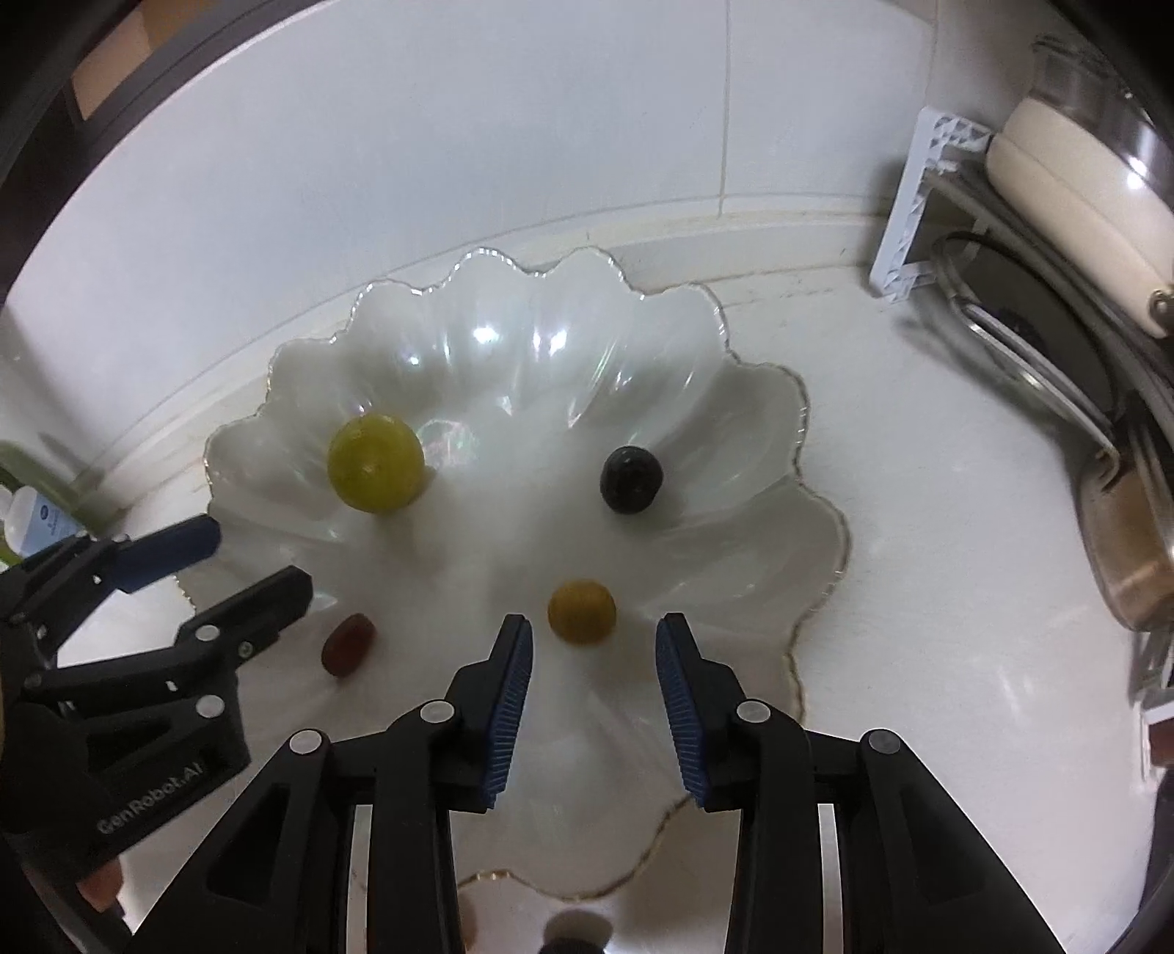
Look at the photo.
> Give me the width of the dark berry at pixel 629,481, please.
About 1.0 in across.
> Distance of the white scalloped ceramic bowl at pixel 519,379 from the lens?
Looks like 9.1 in.
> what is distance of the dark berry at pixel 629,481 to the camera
About 7.4 in from the camera.
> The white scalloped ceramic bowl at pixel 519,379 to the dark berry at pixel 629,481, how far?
Just about 3.6 in.
